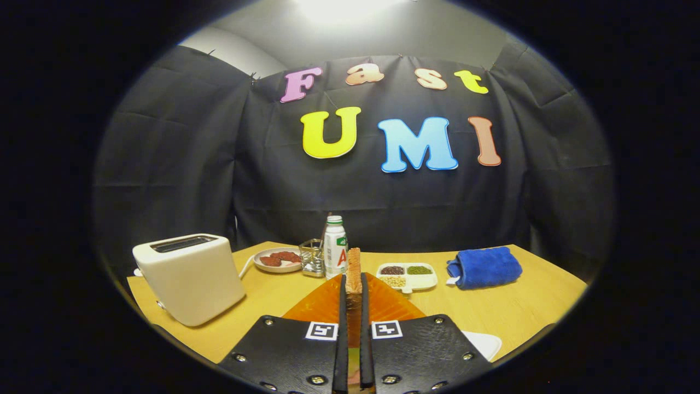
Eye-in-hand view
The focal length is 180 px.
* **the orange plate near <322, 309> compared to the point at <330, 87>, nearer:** the orange plate near <322, 309>
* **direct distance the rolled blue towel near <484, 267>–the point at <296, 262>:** 54.7 cm
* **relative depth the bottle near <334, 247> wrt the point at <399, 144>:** -34.3 cm
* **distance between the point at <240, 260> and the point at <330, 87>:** 110.0 cm
